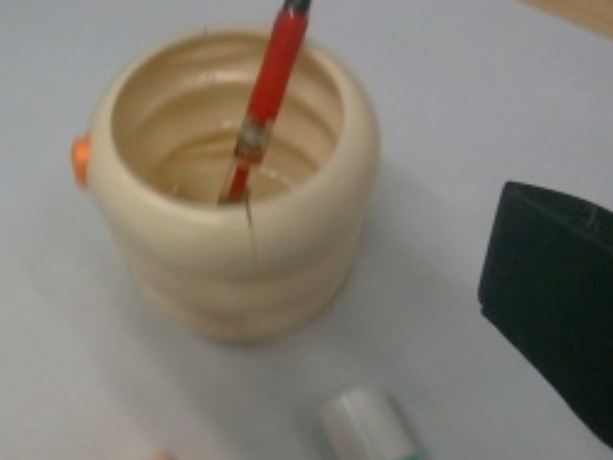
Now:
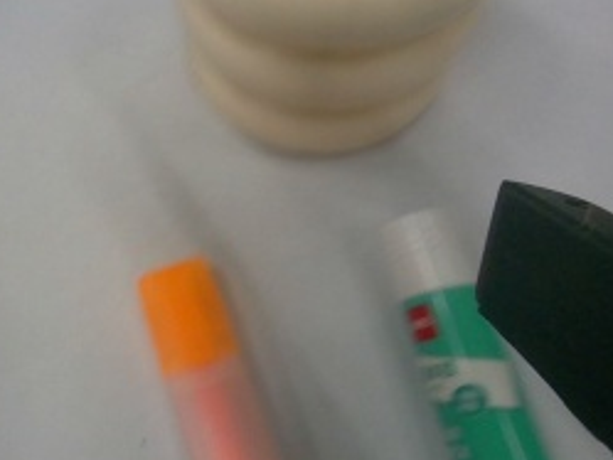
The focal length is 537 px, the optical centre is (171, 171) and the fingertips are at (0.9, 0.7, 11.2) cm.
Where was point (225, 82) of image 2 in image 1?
[163, 294]
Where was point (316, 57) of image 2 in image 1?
[234, 280]
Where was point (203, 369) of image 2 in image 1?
out of view
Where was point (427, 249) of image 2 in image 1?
[365, 429]
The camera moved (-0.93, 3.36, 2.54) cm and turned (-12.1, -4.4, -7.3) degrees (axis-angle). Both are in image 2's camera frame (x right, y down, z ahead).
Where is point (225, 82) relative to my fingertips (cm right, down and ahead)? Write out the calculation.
In image 1: (163, 294)
Lens distortion: small
With the camera's turn undone = (163, 294) rotated by (12.1, 4.4, 7.3) degrees = (196, 179)
Disparity in y = 179 - 82 = 97 px
Pixels from centre = 179 - 171 = 8 px
Depth = (focal length * move down - pixels from centre * move ahead) / disparity = (537 * 3.36 - 8 * 2.54) / 97 = (1804.32 - 20.32) / 97 = 1784 / 97 = 18.4 cm
Right of the camera = (x - centre x) * depth / focal length = (225 - 171) * 18.4 / 537 = 1.9 cm
Down from the camera = (y - centre y) * depth / focal length = (82 - 171) * 18.4 / 537 = -3.0 cm
Offset = (right, down, depth) - fingertips = (1.9, -3.0, 18.4) - (0.9, 0.7, 11.2) = (1.0, -3.7, 7.2) cm
Between the fingers? no
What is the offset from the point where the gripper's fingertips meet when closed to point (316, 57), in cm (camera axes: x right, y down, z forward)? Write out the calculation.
In image 1: (234, 280)
Lens distortion: small
With the camera's turn undone = (234, 280) rotated by (12.1, 4.4, 7.3) degrees = (267, 176)
Disparity in y = 176 - 57 = 119 px
Pixels from centre = 176 - 171 = 5 px
Depth = (focal length * move down - pixels from centre * move ahead) / disparity = (537 * 3.36 - 5 * 2.54) / 119 = (1804.32 - 12.7) / 119 = 1791.62 / 119 = 15.1 cm
Right of the camera = (x - centre x) * depth / focal length = (316 - 171) * 15.1 / 537 = 4.1 cm
Down from the camera = (y - centre y) * depth / focal length = (57 - 171) * 15.1 / 537 = -3.2 cm
Offset = (right, down, depth) - fingertips = (4.1, -3.2, 15.1) - (0.9, 0.7, 11.2) = (3.2, -3.9, 3.9) cm
Between the fingers? no
